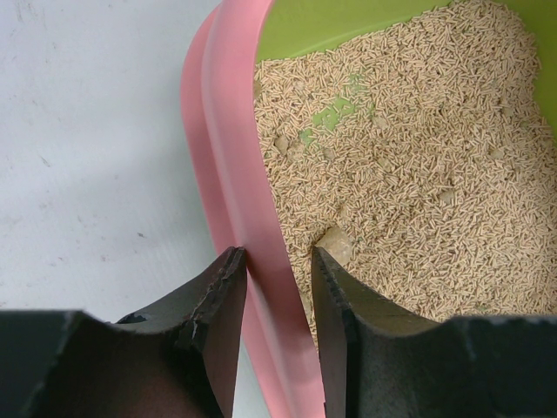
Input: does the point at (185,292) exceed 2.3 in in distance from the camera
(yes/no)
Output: Yes.
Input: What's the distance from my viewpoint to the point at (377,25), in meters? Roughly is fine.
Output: 0.25
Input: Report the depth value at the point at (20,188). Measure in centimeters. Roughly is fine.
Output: 26
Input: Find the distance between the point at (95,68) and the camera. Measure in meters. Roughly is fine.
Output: 0.26
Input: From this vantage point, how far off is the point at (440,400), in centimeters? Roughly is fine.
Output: 4
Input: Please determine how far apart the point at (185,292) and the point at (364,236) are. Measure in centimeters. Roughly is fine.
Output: 18
